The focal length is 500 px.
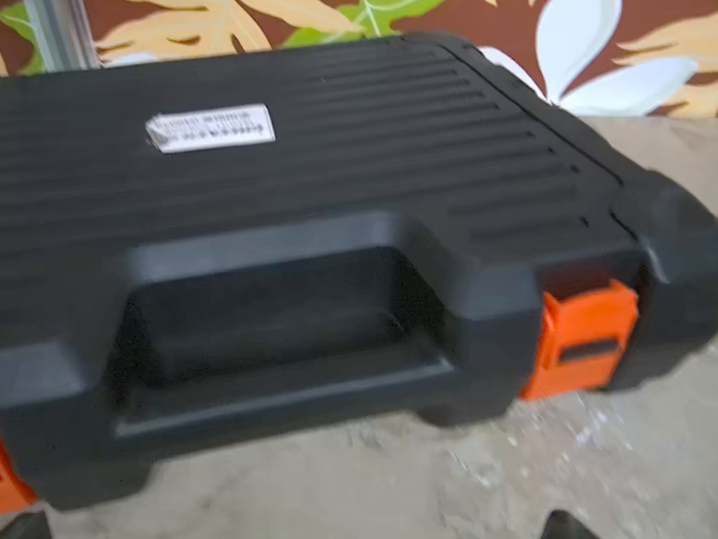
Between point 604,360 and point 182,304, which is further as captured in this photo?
point 604,360

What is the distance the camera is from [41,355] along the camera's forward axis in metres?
0.14

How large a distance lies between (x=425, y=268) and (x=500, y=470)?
85 mm

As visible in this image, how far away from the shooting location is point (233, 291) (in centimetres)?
18.8

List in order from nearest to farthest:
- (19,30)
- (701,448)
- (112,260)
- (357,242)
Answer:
(112,260), (357,242), (701,448), (19,30)

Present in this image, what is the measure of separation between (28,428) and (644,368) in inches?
8.96

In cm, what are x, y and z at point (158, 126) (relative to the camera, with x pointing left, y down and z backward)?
(10.9, -7.2, -25.6)

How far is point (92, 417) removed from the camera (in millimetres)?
148

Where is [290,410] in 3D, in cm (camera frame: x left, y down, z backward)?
(2.5, 4.5, -17.1)

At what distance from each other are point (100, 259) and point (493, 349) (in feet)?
0.47

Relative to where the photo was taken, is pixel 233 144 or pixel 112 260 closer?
pixel 112 260

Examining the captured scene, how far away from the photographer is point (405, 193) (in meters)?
0.21

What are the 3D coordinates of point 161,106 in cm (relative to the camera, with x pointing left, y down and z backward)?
(11.5, -8.8, -27.3)

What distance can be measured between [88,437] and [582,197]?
0.20 m

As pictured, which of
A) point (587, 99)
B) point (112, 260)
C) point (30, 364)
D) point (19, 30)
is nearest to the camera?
point (30, 364)

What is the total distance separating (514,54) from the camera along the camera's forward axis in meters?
0.48

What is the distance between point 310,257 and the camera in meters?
0.19

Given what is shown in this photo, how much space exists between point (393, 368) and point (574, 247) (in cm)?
7.6

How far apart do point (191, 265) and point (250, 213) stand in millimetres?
32

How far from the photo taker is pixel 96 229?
0.19 m

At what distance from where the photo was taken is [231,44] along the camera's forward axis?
0.47 meters

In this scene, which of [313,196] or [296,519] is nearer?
[296,519]

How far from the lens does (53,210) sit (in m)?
0.19
